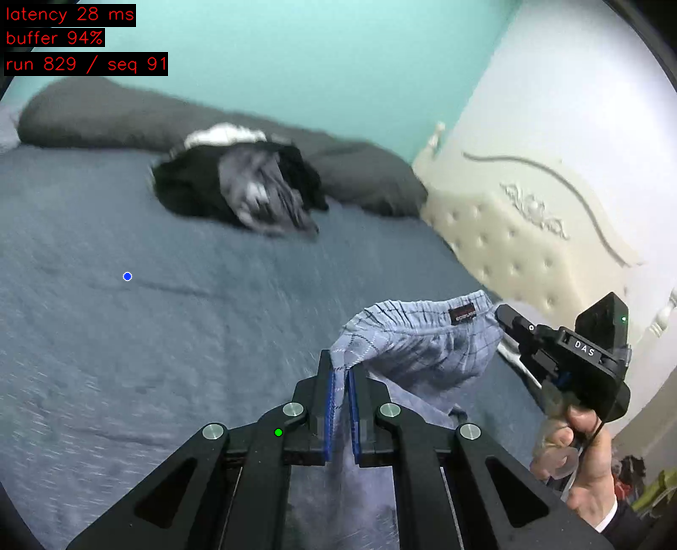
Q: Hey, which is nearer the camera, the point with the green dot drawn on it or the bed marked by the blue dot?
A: The point with the green dot drawn on it.
